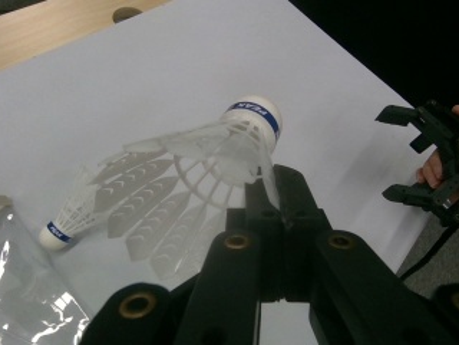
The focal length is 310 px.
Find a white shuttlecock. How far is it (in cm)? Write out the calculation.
Location: (76, 219)
Opposite edges: (63, 207), (92, 226)
Span in pixels = √((92 - 63)² + (226 - 207)²) = 35 px
Physical span ≈ 3.2 cm
Depth = focal length · physical span / span in pixels = 310 · 3.2 / 35 = 28.3 cm
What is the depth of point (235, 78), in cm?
44.7
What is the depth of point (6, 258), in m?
0.288
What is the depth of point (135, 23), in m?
0.443
